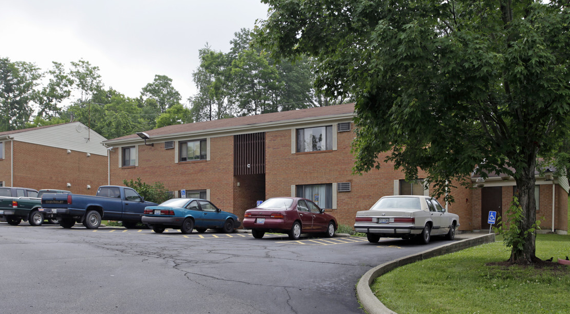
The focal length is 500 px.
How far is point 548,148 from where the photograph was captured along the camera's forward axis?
32.1 ft

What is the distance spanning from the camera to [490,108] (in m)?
9.01

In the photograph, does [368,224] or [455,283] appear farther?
[368,224]

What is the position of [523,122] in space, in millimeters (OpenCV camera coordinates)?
(4408, -644, 9131)

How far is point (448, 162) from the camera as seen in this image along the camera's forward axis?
29.4 feet

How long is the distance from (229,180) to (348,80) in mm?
20128

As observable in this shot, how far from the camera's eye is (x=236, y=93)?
54.0m

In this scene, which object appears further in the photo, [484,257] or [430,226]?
[430,226]

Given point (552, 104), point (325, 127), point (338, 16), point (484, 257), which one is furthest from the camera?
point (325, 127)

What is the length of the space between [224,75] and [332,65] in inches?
1900

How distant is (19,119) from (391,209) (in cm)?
6635

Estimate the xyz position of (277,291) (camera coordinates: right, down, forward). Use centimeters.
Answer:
(-12, 202, 758)

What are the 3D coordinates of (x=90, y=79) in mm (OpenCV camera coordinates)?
(-25871, -10271, 67167)

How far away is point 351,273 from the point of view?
954 centimetres

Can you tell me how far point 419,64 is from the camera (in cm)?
747

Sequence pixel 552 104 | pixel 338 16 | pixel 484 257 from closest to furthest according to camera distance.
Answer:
pixel 552 104 < pixel 338 16 < pixel 484 257

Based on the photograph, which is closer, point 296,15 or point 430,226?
point 296,15

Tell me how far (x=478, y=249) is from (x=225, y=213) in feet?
36.3

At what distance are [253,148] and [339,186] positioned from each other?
19.3 feet

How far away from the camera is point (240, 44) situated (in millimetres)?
60463

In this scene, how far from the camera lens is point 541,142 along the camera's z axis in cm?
960

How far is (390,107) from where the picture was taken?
889 cm

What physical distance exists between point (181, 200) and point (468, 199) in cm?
1482
